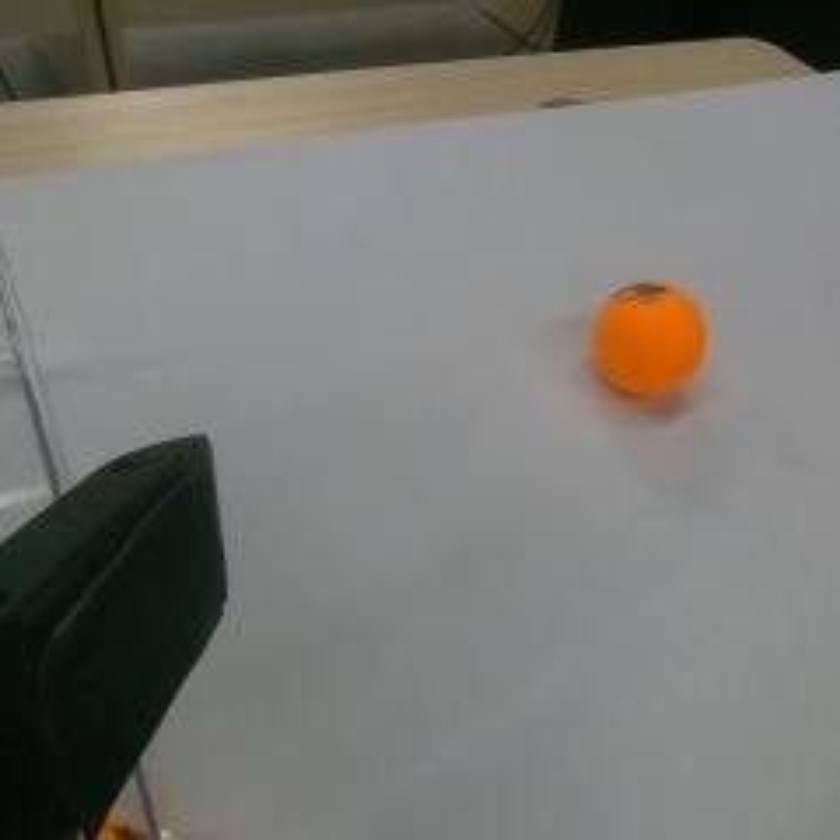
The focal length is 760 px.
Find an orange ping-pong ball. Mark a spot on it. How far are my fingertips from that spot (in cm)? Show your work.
Where the fingertips would meet: at (548, 470), depth: about 11.4 cm
Orange ping-pong ball: at (649, 337), depth: about 25.4 cm
Forward = object depth - fingertip depth = 25.4 - 11.4 = 14.0 cm
Right of the fingertips: about 4.6 cm
Down from the fingertips: about -3.5 cm
Distance = sqrt(forward^2 + right^2 + down^2) = sqrt(14.0^2 + 4.6^2 + (-3.5)^2) = 15.1 cm
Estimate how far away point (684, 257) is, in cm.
34.6
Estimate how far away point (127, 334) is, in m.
0.26
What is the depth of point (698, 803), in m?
0.19
